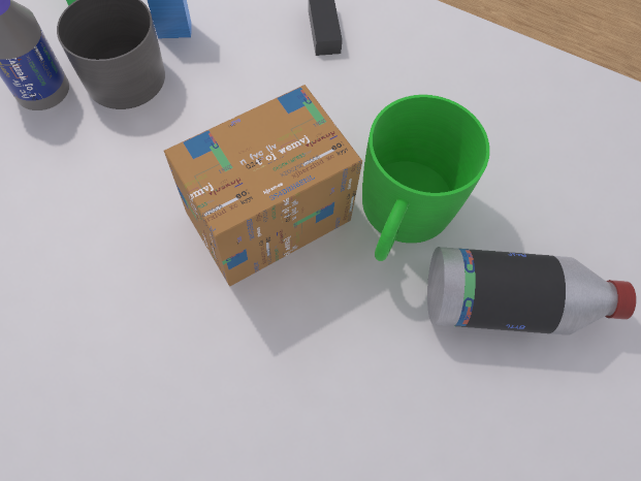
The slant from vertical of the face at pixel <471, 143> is 1°.
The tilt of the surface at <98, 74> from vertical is 1°.
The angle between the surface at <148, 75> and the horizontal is 88°.
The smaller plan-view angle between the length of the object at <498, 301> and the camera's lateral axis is 4°.
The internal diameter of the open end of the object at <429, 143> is 8.6 centimeters.
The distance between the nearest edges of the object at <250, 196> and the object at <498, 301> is 7.6 centimeters.
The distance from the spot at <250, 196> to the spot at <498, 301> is 19.6 centimeters.
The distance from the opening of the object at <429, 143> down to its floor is 8.7 centimeters.
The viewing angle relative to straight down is 25°.
